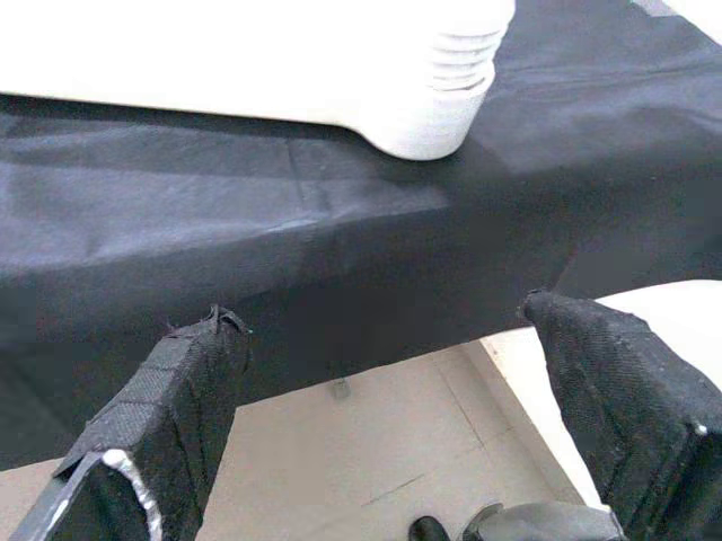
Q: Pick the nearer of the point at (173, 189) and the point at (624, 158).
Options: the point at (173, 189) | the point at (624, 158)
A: the point at (173, 189)
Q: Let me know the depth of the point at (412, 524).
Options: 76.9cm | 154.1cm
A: 76.9cm
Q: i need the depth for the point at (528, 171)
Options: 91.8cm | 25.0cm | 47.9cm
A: 25.0cm
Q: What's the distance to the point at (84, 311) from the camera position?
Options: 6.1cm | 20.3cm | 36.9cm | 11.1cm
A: 20.3cm
